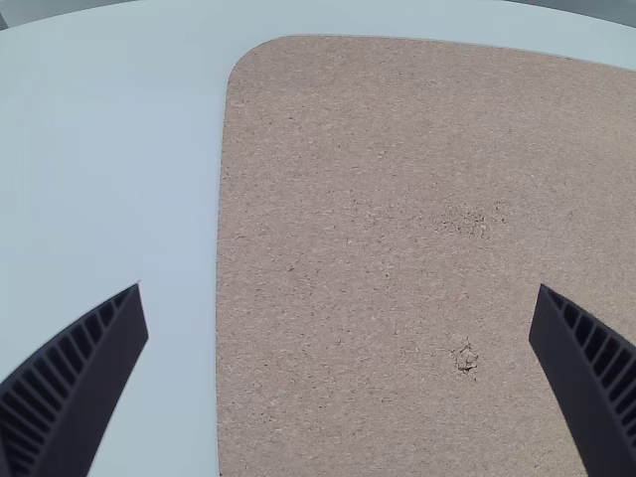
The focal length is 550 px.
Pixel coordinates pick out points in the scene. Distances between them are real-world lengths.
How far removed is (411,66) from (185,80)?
13.2cm

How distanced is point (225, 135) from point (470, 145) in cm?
13.4

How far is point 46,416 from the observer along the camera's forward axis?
83mm

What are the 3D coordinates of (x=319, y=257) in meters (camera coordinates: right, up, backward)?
(-0.011, -0.005, -0.268)

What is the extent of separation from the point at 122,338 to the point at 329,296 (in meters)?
0.153

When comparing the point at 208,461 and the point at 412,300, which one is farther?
the point at 412,300

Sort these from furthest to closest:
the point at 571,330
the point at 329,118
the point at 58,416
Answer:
1. the point at 329,118
2. the point at 571,330
3. the point at 58,416

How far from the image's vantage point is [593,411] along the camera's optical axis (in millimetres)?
95

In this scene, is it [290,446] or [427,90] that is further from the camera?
[427,90]

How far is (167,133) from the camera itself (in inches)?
11.10

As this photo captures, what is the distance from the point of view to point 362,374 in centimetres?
25.3

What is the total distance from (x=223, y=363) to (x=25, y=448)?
0.584 feet

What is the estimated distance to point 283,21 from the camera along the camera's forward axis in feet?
1.015

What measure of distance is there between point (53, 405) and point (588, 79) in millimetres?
350

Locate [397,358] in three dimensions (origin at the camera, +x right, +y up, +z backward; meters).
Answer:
(0.026, -0.052, -0.256)

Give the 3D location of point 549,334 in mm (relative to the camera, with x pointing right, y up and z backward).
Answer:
(50, -21, -123)

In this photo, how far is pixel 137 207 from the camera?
26.9cm

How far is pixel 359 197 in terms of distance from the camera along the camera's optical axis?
278 millimetres

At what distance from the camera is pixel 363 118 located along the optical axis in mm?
291

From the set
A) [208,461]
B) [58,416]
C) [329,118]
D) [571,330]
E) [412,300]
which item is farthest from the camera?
[329,118]

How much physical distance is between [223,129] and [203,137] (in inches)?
0.46

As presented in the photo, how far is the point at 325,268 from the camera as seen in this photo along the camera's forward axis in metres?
0.266

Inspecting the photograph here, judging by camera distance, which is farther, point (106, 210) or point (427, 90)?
point (427, 90)
